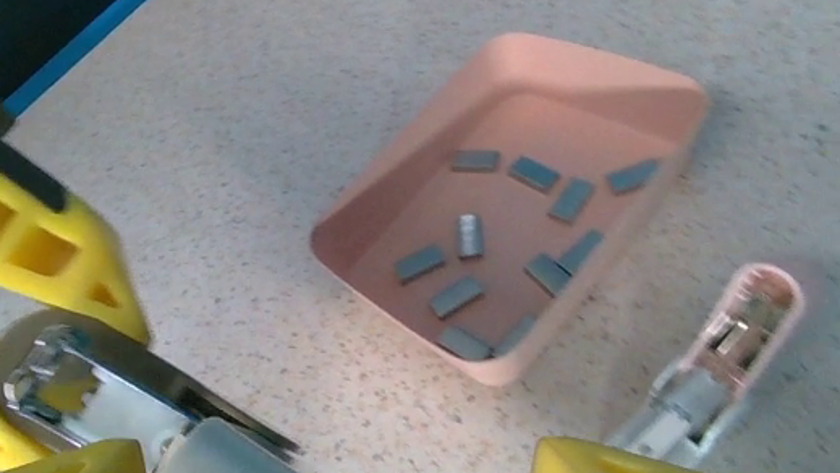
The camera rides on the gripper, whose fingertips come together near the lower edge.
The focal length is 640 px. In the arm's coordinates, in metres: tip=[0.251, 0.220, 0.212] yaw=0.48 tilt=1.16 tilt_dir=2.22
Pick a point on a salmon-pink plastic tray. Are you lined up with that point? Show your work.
Salmon-pink plastic tray: at (604, 67)
Spot straight below the gripper: below the image
Error right in the image ≈ 0.094 m
Error up in the image ≈ 0.248 m
Image right, in the arm's axes = (cos(yaw), sin(yaw)) = (cos(0.48), sin(0.48)) = (0.887, 0.462)
Image up, in the arm's axes = (-sin(yaw), cos(yaw)) = (-0.462, 0.887)
Move = error right * image right + error up * image up = 0.094 * (0.887, 0.462) + 0.248 * (-0.462, 0.887) = (-0.031, 0.263) m
New position = tip + move = (0.251, 0.220) + (-0.031, 0.263) = (0.220, 0.483) m
Length of the move = sqrt((-0.031)^2 + 0.263^2) = 0.265 m
Lined up (within 0.02 m)? 0.265 >= 0.02, so no
